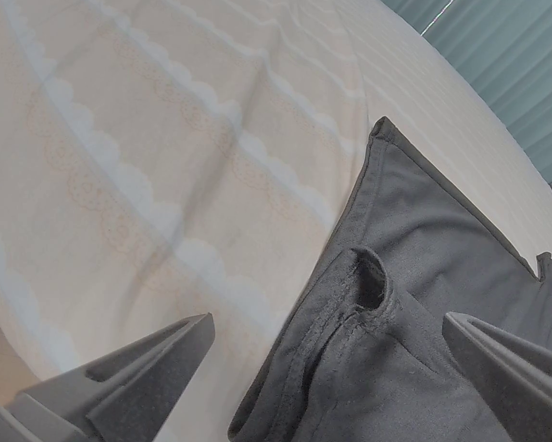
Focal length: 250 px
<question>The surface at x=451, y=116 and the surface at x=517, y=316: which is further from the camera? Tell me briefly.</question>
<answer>The surface at x=451, y=116 sits farther back.</answer>
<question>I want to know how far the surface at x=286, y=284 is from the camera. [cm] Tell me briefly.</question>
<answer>Somewhere near 13.4 cm.</answer>
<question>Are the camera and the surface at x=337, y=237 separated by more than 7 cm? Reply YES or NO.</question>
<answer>YES</answer>
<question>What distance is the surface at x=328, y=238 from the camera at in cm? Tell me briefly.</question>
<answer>The surface at x=328, y=238 sits about 15.7 cm away.</answer>
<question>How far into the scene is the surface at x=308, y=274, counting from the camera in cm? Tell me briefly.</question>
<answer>Looks like 14.1 cm.</answer>
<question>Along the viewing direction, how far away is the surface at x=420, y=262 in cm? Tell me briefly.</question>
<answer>It's about 16.8 cm away.</answer>
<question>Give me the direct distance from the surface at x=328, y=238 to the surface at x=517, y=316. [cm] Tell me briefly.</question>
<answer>Close to 27.0 cm.</answer>
